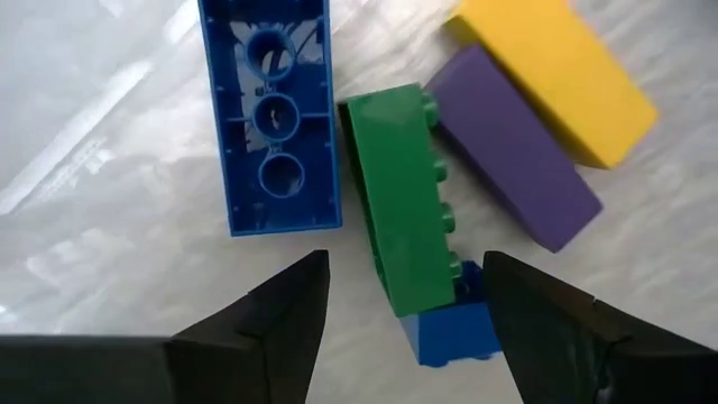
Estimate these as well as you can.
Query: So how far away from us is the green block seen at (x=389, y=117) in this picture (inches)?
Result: 3.6
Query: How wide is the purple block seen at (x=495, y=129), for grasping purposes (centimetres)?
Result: 2.6
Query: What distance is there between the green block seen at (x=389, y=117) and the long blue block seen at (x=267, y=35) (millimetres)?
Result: 40
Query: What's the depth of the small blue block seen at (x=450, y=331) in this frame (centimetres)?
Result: 11.3
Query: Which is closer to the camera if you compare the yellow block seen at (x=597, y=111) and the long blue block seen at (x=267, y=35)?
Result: long blue block
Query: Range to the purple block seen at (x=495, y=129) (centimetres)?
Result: 11.5
